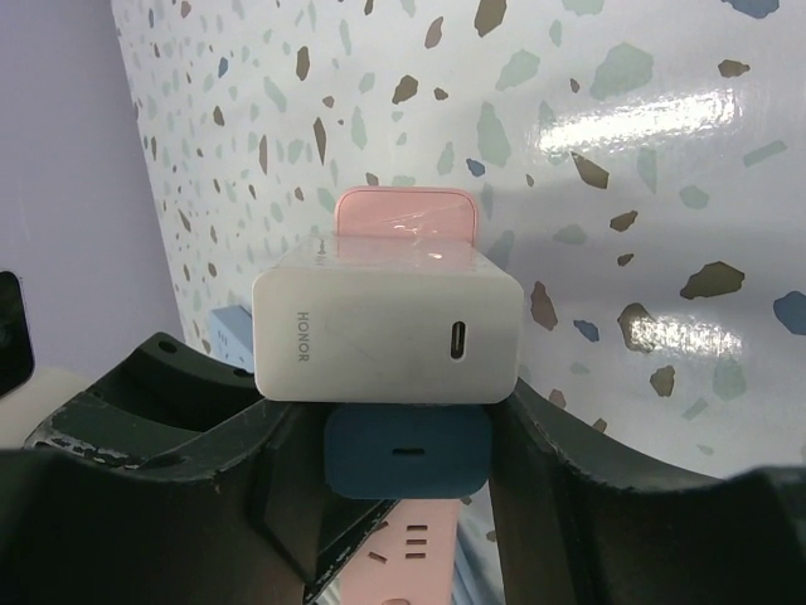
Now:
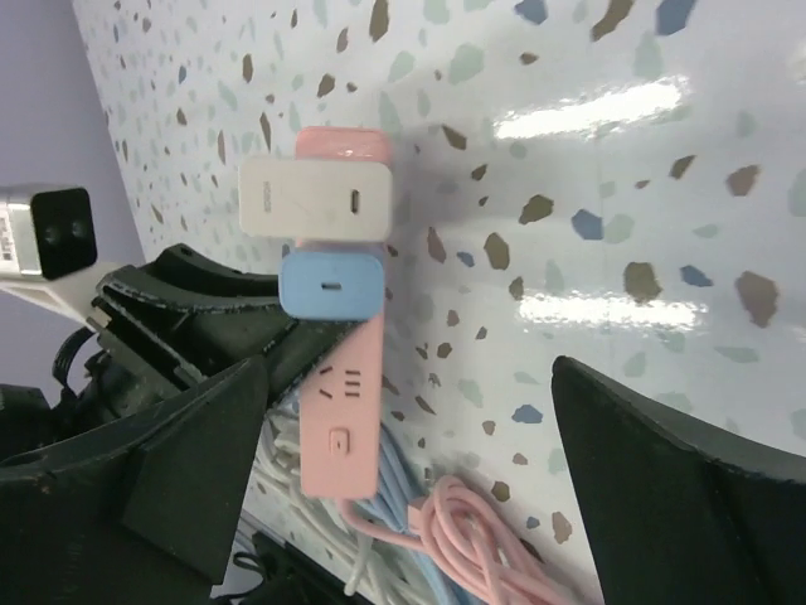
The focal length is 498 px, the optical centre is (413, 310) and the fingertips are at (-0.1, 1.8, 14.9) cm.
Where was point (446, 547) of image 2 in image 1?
out of view
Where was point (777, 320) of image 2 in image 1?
out of view
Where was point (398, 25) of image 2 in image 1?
[519, 16]
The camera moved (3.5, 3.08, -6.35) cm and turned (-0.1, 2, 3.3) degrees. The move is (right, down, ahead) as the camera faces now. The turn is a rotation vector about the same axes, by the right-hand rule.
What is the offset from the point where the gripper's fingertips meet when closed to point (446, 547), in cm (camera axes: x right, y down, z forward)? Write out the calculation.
Match in image 1: out of view, so can't triangulate
Estimated depth ≈ 26.3 cm
Right of the camera ≈ 1.8 cm
Down from the camera ≈ 12.7 cm
Offset = (right, down, depth) - fingertips = (1.8, 12.7, 26.3) - (-0.1, 1.8, 14.9) = (1.9, 10.9, 11.4) cm
Is that point where the fingertips would close? no
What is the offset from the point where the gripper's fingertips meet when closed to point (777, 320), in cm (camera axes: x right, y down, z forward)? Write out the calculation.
Match in image 1: out of view, so can't triangulate
Estimated depth ≈ 17.3 cm
Right of the camera ≈ 12.9 cm
Down from the camera ≈ 0.4 cm
Offset = (right, down, depth) - fingertips = (12.9, 0.4, 17.3) - (-0.1, 1.8, 14.9) = (13.0, -1.4, 2.4) cm
Is that point where the fingertips would close? no
